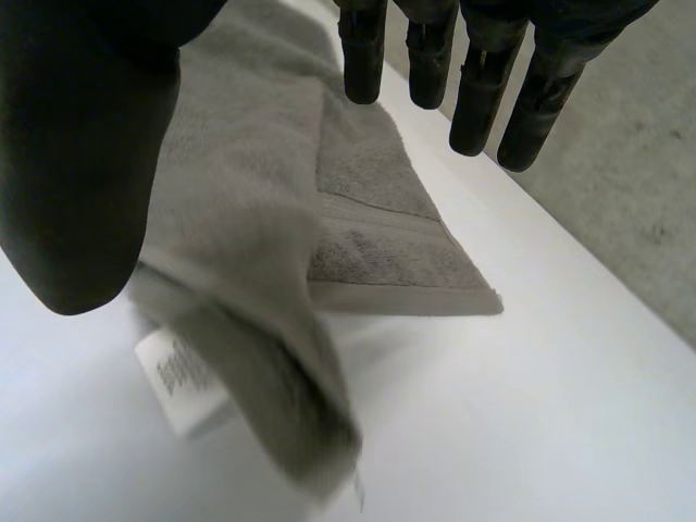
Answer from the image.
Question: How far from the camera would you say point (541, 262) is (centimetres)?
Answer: 47.2

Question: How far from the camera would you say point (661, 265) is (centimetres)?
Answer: 53.9

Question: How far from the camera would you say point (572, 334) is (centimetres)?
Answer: 39.0

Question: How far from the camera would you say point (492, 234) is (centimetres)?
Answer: 46.1

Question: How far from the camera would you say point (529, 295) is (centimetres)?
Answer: 40.4

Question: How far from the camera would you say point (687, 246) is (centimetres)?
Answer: 51.9

